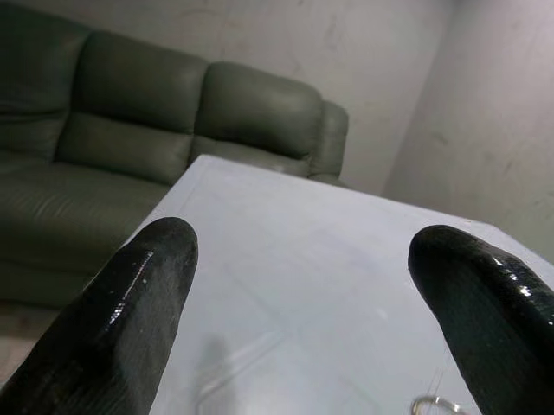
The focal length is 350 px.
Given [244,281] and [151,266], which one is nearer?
[151,266]

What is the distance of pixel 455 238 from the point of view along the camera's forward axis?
0.285 feet

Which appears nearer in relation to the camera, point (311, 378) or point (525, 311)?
point (525, 311)

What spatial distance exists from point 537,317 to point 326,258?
0.400 metres

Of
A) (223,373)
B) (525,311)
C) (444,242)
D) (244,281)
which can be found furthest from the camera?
(244,281)

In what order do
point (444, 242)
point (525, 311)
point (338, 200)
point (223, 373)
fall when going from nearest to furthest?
point (525, 311)
point (444, 242)
point (223, 373)
point (338, 200)

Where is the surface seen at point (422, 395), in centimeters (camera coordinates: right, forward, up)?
(10.7, 26.4, -14.5)

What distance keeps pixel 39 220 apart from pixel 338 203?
791mm

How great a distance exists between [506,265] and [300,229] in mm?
457

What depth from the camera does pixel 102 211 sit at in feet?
3.289

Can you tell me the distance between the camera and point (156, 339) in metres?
0.074

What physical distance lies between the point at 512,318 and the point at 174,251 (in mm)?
72

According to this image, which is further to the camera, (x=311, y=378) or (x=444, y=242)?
(x=311, y=378)

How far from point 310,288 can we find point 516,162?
1063 mm

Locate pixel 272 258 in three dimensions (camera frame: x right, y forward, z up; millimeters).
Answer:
(-11, 413, -63)

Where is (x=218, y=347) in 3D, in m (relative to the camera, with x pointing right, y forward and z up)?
(-0.046, 0.257, -0.104)

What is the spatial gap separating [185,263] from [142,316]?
0.086 feet

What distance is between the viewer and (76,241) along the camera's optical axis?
94.6 cm

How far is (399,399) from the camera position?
0.837 ft

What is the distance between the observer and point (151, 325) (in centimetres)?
7.1

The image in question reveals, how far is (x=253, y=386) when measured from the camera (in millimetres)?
231

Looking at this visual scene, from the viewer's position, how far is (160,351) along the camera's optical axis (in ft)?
0.254

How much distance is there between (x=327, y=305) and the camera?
35.0cm
